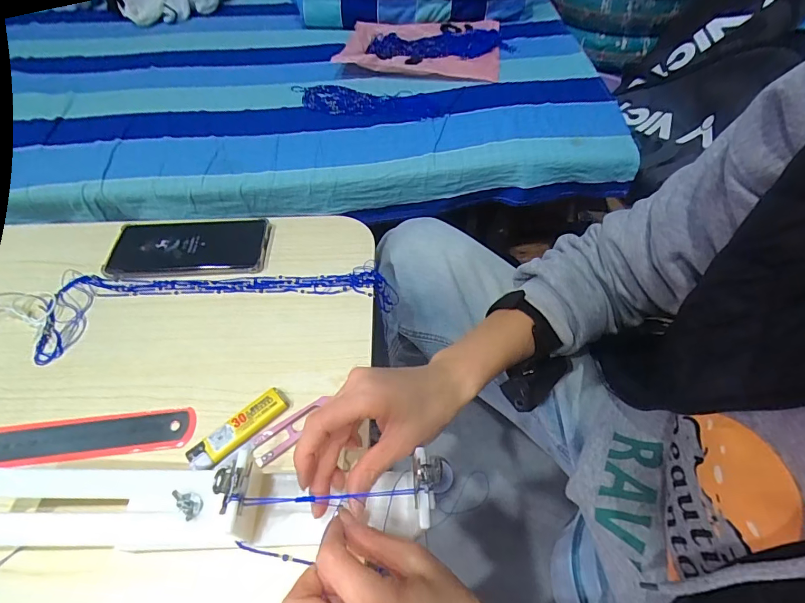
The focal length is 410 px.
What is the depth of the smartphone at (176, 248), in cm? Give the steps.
Edges: (110, 251), (267, 245)
Physical size across the line of sight ≈ 17.4 cm
Size in pixels = √((267 - 110)² + (251 - 245)²) = 157 px
Distance from the camera = focal length × physical size / size in pixels = 410 × 17.4 / 157 = 45.4 cm
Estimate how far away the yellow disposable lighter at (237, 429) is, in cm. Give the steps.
Edges: (189, 467), (284, 394)
Physical size across the line of sight ≈ 9.7 cm
Size in pixels = √((284 - 189)² + (467 - 394)²) = 120 px
Distance from the camera = focal length × physical size / size in pixels = 410 × 9.7 / 120 = 33.1 cm
